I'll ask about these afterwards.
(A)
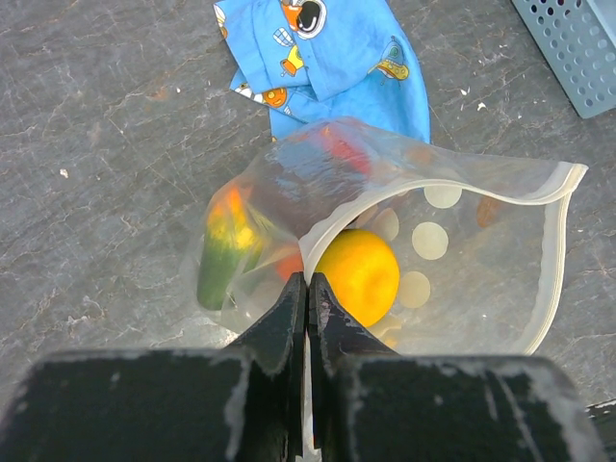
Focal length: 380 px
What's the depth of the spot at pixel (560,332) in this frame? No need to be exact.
0.41 meters

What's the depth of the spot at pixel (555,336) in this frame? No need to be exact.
0.41 meters

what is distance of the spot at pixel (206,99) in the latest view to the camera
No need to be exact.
0.39 meters

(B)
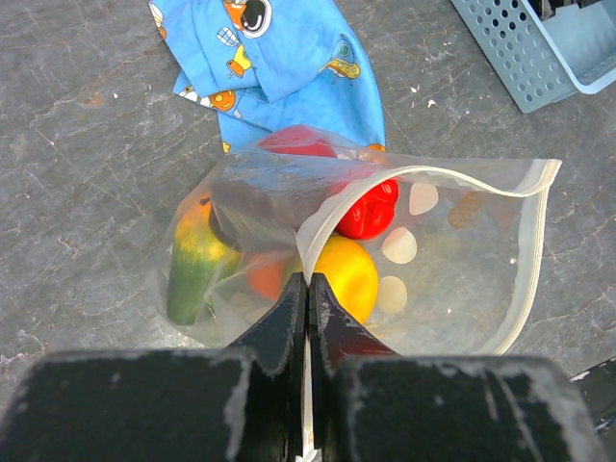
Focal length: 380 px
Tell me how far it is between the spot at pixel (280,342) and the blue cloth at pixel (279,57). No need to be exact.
0.34 meters

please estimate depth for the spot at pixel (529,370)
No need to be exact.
0.03 meters

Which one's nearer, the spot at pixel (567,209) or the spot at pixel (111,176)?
the spot at pixel (111,176)

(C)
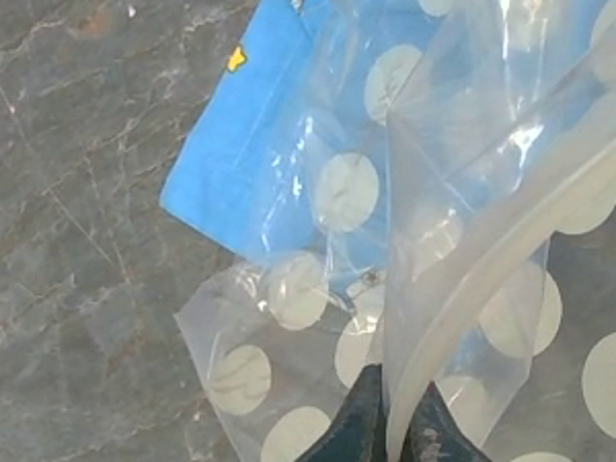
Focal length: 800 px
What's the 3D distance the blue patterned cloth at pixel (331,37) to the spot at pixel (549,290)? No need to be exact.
0.13 meters

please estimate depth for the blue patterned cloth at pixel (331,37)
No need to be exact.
0.32 meters

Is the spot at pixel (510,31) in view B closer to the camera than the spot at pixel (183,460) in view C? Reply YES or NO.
NO

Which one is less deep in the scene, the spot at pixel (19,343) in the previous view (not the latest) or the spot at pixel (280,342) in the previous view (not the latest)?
the spot at pixel (280,342) in the previous view (not the latest)

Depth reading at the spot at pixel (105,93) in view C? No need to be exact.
0.37 meters

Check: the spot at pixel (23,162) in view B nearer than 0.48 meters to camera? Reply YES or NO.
YES

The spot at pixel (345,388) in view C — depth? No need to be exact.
0.29 meters

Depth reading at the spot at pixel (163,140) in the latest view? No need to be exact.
0.35 meters

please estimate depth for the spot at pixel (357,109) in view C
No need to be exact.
0.31 meters

